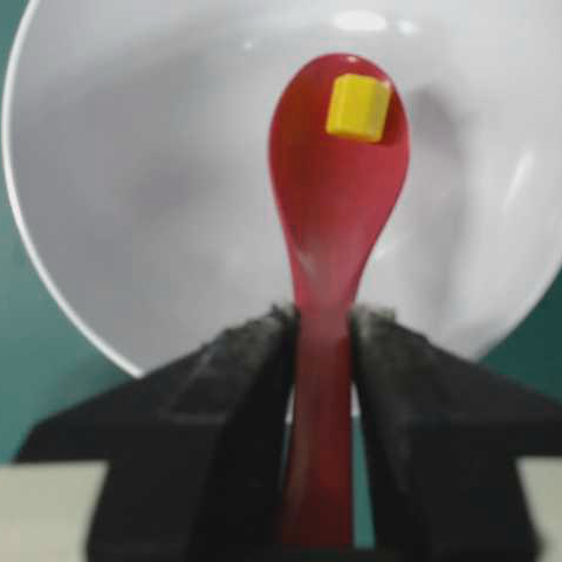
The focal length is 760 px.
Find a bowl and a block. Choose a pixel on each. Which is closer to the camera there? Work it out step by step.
Bowl: at (128, 176), depth ≈ 23.0 cm
Block: at (358, 107), depth ≈ 16.5 cm
Comparison: 16.5 < 23.0
Closer to the camera: block
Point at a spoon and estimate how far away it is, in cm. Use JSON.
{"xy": [336, 189], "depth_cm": 16.9}
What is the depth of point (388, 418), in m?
0.09
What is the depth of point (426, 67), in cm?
23.2
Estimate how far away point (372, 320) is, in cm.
13.7
